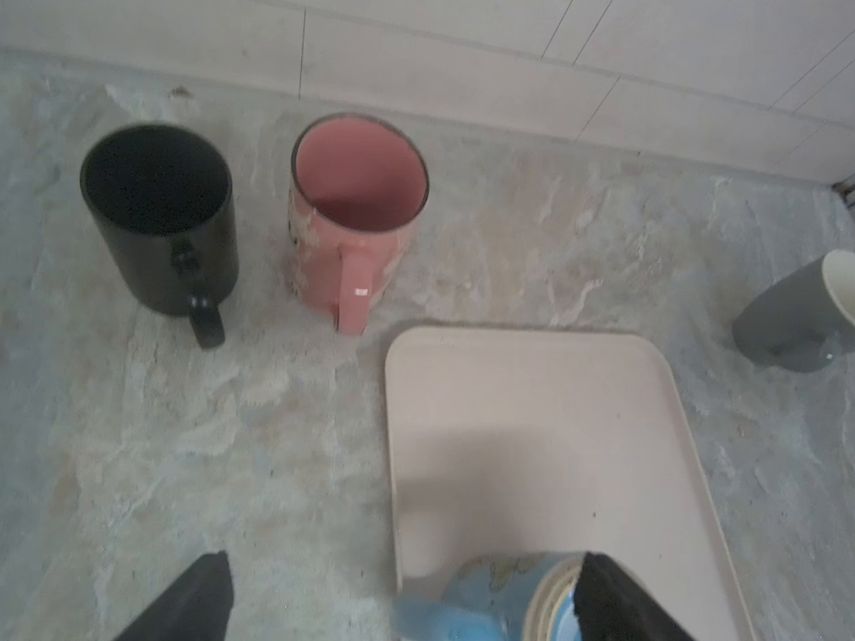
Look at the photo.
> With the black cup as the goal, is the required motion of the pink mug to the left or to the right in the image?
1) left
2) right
1
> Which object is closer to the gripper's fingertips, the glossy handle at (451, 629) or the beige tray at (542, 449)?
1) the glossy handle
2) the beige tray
1
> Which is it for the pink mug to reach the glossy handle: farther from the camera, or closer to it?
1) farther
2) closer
2
